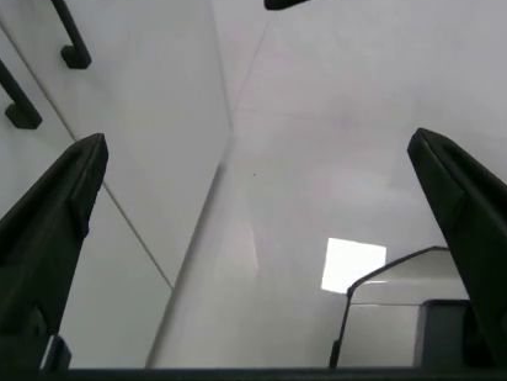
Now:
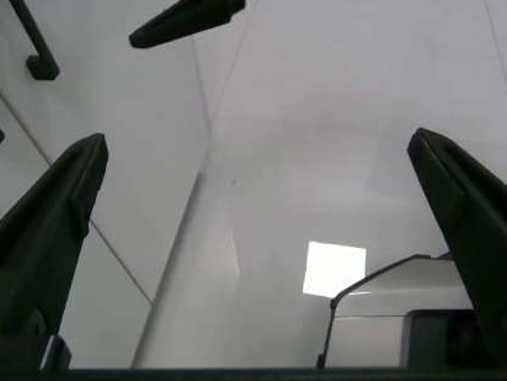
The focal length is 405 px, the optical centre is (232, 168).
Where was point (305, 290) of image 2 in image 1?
[324, 286]
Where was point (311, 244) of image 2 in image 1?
[331, 241]
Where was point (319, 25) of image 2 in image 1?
[341, 20]
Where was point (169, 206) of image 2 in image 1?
[190, 196]
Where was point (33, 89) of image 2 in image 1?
[67, 77]
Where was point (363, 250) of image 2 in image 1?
[383, 248]
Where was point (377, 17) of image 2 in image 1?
[400, 13]
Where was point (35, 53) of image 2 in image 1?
[69, 44]
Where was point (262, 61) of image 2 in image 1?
[283, 56]
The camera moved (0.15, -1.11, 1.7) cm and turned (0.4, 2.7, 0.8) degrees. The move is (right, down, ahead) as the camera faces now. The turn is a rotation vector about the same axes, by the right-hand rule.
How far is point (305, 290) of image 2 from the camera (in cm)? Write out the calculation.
In image 1: (324, 286)
Lens distortion: small
With the camera's turn undone = (324, 286) rotated by (-0.4, -2.7, -0.8) degrees = (306, 287)
Parallax in y = 287 - 290 = -3 px, too small to triangulate
Depth by eye ≈ 80.7 cm
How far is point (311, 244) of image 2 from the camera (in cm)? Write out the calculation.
In image 1: (331, 241)
Lens distortion: small
With the camera's turn undone = (331, 241) rotated by (-0.4, -2.7, -0.8) degrees = (312, 242)
Parallax in y = 242 - 244 = -2 px, too small to triangulate
Depth by eye ≈ 86.4 cm
